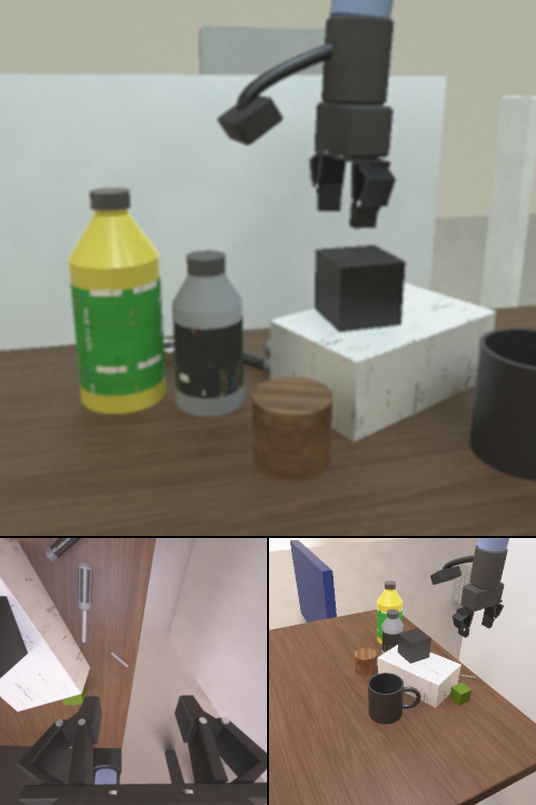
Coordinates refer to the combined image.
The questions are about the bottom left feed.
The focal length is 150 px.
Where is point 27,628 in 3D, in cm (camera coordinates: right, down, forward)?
(-10.1, -4.1, 13.6)

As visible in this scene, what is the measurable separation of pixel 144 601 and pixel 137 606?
10 millimetres

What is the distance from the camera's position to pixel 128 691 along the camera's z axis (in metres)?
0.274

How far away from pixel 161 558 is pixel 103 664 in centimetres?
91.9

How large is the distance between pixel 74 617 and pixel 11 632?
0.083 meters

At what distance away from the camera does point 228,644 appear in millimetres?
532

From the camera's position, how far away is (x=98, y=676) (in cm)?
25.1

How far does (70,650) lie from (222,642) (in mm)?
563

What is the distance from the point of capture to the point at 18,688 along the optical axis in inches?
6.88

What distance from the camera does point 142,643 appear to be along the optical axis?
115.6cm

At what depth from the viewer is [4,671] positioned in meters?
0.117

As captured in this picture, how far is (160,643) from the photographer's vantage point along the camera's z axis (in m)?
1.165

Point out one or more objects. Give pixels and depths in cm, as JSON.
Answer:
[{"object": "screwdriver", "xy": [84, 594], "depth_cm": 16.6}, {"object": "box", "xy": [34, 617], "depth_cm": 13.9}]

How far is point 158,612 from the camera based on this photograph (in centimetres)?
103.2

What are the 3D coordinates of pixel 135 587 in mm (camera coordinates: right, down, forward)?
(2, -102, 180)
